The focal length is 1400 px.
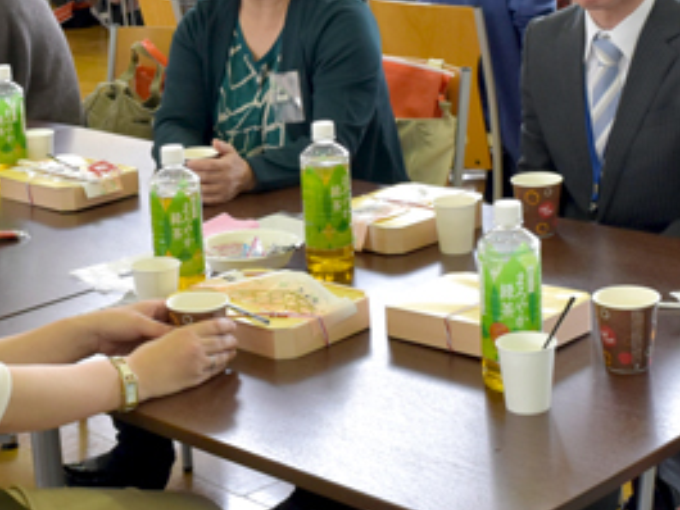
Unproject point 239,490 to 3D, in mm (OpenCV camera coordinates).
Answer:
(-210, 497, 3002)

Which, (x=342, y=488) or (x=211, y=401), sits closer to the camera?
(x=342, y=488)

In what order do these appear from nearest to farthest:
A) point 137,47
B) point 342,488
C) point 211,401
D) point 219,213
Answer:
1. point 342,488
2. point 211,401
3. point 219,213
4. point 137,47

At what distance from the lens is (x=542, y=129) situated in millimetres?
2524

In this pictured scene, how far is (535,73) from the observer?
252 centimetres

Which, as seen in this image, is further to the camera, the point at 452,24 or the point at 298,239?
the point at 452,24

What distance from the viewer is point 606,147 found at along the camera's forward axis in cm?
234

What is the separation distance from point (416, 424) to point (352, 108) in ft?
3.87

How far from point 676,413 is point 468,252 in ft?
2.10

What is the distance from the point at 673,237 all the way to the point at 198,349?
0.89 metres

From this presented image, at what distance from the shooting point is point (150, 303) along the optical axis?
72.7 inches

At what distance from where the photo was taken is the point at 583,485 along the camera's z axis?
1379 millimetres

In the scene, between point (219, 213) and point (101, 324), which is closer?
point (101, 324)

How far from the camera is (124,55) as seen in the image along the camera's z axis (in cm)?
377

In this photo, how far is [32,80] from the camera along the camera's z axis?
11.1 feet

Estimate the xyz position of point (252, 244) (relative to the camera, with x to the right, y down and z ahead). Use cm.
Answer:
(-13, -2, 213)

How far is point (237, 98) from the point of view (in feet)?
9.07

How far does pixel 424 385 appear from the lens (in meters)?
1.65

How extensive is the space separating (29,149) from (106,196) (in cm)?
31

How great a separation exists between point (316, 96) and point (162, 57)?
3.05 feet

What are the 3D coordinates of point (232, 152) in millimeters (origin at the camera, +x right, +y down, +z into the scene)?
(-191, -182, 2487)

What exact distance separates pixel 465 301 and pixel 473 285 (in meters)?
0.06

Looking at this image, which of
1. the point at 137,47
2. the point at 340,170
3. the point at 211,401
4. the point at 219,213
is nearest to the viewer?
the point at 211,401
